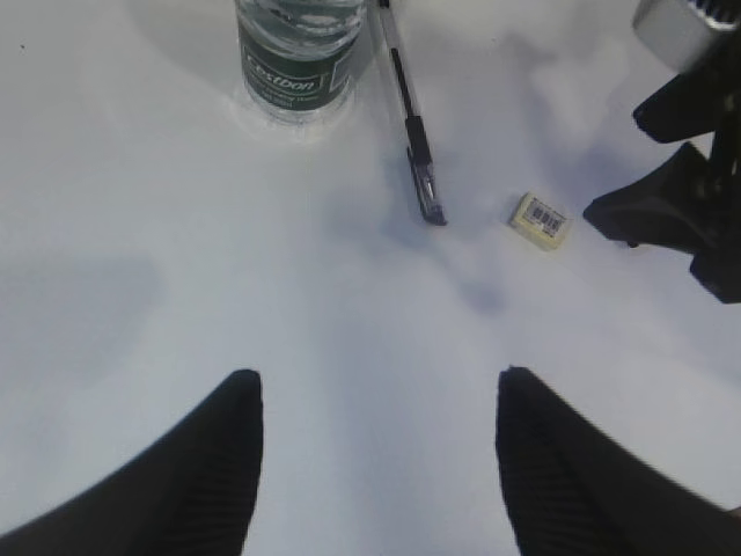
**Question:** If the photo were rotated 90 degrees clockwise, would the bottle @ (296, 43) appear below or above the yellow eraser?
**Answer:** above

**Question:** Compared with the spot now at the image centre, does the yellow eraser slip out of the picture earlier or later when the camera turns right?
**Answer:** later

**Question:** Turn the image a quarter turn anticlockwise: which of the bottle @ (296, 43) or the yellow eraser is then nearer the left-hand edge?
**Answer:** the bottle

